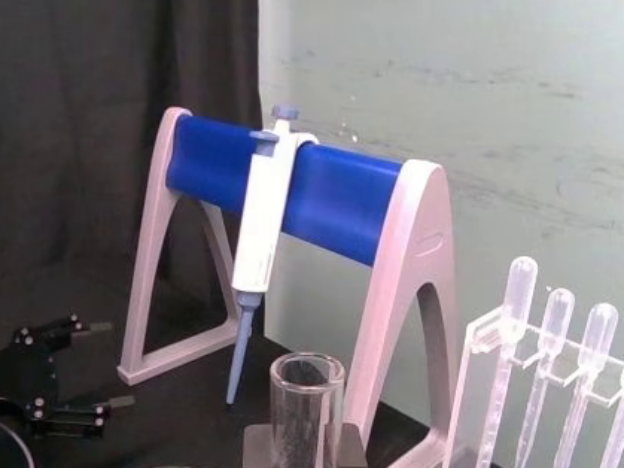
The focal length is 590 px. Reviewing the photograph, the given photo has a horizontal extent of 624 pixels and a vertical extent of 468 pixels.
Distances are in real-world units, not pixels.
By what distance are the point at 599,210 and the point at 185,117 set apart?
0.47 metres

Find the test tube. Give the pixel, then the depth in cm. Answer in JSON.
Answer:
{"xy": [307, 416], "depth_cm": 13.7}

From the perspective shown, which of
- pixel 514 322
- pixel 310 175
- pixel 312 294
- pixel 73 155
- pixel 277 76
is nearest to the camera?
pixel 514 322

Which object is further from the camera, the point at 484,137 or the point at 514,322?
the point at 484,137

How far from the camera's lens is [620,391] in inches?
12.53

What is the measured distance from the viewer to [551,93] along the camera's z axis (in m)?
0.70

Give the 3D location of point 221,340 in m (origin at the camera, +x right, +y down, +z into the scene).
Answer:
(-0.105, 0.123, 0.667)

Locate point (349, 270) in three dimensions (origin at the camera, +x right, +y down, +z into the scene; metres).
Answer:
(0.059, 0.061, 0.975)

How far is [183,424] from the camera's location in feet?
1.78

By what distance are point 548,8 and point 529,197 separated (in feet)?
0.70

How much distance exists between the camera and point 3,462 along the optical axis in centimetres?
47.1

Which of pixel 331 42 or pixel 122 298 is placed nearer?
pixel 122 298

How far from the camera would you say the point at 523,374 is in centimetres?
80.3

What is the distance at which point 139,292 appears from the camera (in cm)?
57.3

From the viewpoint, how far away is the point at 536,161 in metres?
0.73

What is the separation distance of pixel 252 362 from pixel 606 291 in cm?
41.9

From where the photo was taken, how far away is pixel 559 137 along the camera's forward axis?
70.3 cm

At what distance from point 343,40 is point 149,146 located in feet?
1.08
